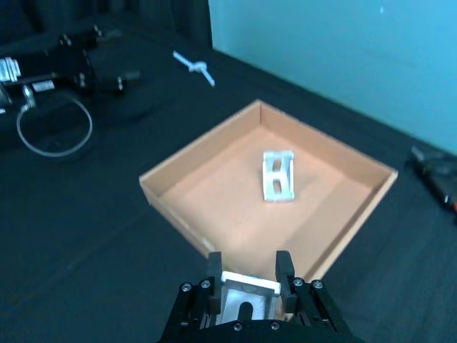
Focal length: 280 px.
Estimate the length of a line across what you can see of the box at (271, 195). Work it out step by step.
Real span ~ 20.3 cm
Opposite edges: (190, 143), (347, 243)
Span in the image = sqrt((347 - 190)**2 + (243 - 143)**2) = 186 px
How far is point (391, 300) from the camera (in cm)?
25.7
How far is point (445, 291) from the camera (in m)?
0.26
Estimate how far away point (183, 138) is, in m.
0.41
